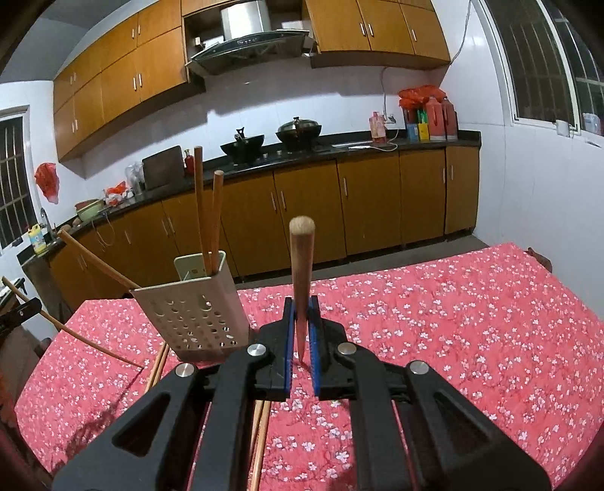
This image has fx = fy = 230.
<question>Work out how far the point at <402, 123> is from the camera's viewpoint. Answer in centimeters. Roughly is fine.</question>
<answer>Around 171 centimeters.</answer>
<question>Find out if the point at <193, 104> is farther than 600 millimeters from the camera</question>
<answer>yes</answer>
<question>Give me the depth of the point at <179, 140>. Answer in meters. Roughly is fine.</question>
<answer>Its depth is about 1.65 meters.</answer>
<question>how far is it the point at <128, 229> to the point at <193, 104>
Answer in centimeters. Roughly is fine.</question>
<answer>About 113 centimeters apart.</answer>
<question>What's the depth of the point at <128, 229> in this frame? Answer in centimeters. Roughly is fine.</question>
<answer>About 135 centimeters from the camera.</answer>
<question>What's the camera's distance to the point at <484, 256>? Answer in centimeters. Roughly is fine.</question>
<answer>About 40 centimeters from the camera.</answer>
